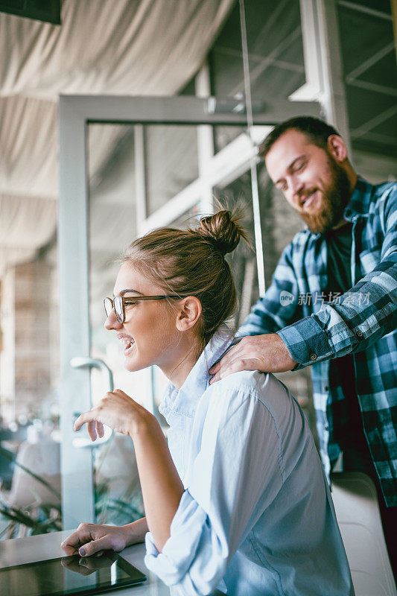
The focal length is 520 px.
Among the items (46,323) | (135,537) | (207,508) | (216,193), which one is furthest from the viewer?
(46,323)

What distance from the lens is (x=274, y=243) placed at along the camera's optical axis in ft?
6.62

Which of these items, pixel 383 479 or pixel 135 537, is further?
pixel 383 479

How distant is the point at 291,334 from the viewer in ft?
4.07

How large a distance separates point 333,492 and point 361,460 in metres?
0.14

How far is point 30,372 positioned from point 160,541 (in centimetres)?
188

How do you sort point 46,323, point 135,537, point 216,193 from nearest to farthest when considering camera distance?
point 135,537 < point 216,193 < point 46,323

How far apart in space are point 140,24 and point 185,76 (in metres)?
0.28

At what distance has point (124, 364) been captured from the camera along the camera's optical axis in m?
1.18

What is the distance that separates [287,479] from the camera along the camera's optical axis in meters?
0.98

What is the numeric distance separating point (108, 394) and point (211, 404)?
0.67 feet

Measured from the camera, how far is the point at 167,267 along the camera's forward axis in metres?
1.17

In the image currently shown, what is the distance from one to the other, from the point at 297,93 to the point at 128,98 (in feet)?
2.36

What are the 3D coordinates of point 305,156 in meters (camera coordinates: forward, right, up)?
(1.75, 0.36, 0.48)

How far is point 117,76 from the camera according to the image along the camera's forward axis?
6.93ft

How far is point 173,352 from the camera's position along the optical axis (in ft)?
3.84

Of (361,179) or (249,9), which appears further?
(249,9)

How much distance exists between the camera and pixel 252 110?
2053 mm

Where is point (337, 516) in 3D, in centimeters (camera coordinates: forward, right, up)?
(156, 42, -66)

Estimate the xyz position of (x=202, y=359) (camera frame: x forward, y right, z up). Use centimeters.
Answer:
(112, 1, -13)

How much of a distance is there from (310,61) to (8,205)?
1.37 metres

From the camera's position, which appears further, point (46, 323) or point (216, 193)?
point (46, 323)

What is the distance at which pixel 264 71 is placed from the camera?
2160mm
